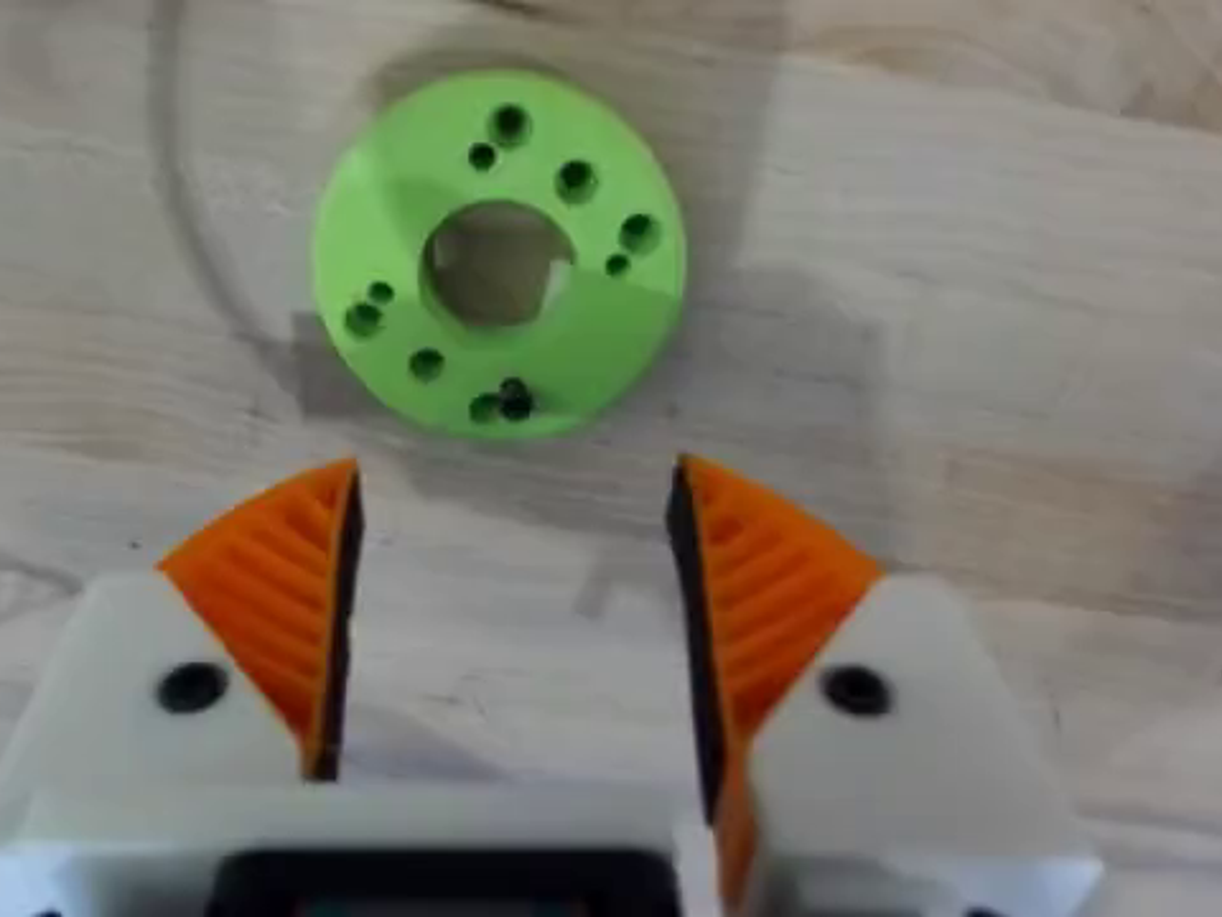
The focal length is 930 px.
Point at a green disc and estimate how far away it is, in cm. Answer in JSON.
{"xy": [497, 138], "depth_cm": 20.8}
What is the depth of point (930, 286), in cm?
24.2
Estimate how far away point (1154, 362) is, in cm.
25.1
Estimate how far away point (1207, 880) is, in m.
0.347
